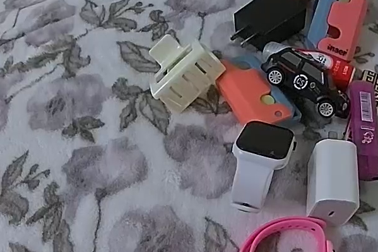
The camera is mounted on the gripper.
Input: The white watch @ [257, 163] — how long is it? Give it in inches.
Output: 2.2 in
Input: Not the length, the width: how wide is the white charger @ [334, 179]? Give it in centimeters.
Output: 3.2 cm
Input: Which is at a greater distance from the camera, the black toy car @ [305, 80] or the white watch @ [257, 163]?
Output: the black toy car
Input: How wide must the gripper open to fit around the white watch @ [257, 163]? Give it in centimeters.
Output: 2.7 cm
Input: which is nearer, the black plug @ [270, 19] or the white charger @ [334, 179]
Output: the white charger
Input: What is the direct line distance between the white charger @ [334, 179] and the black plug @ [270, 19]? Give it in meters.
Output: 0.161 m
